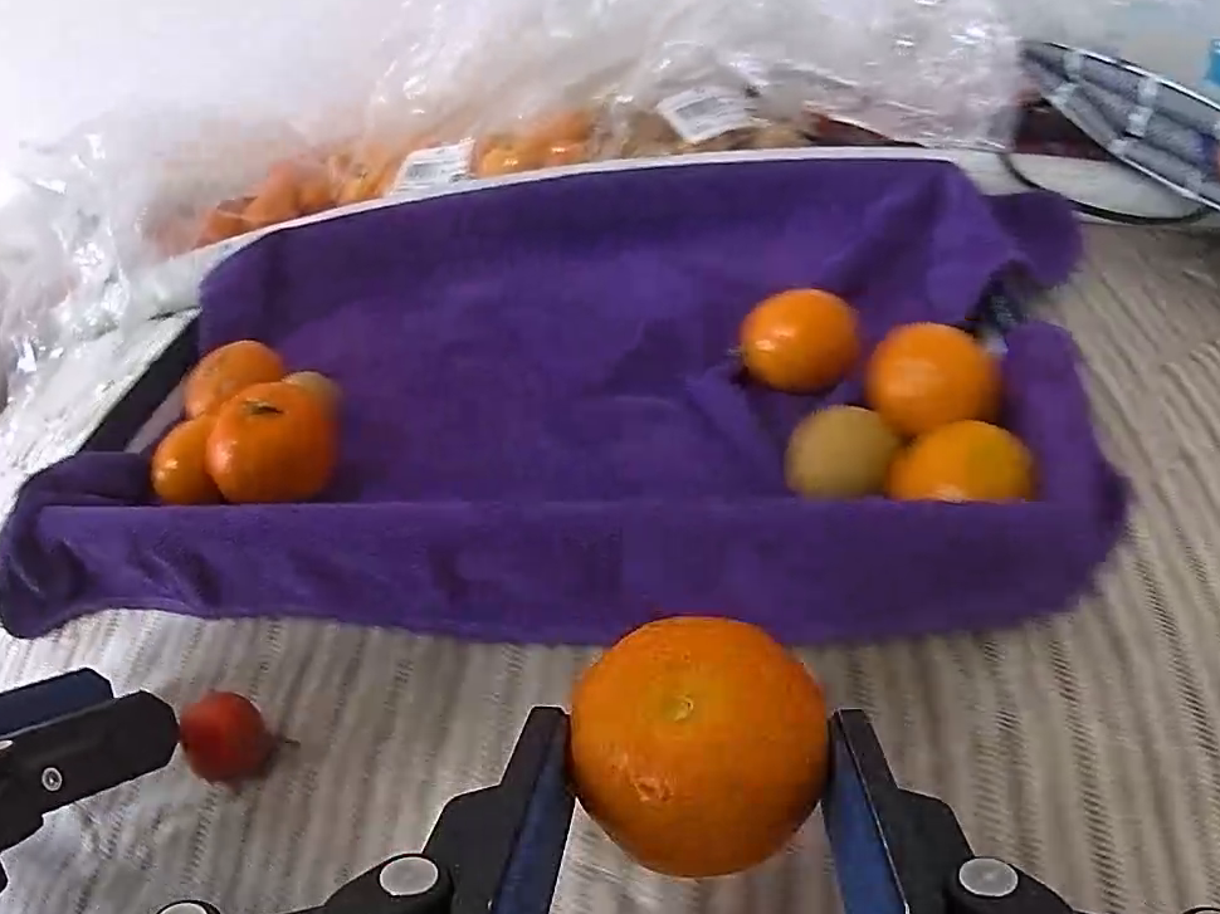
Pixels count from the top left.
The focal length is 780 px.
[request] For the yellow-green fruit near x=840, y=451 and the orange near x=699, y=729 to be equally far from the camera by moving only the orange near x=699, y=729, should the orange near x=699, y=729 go away from the camera or toward the camera?
[reply] Away from the camera
[request] Suppose a radar at the camera lens pinged once. Would the echo off the orange near x=699, y=729 arrive after the echo off the yellow-green fruit near x=840, y=451?
[reply] No
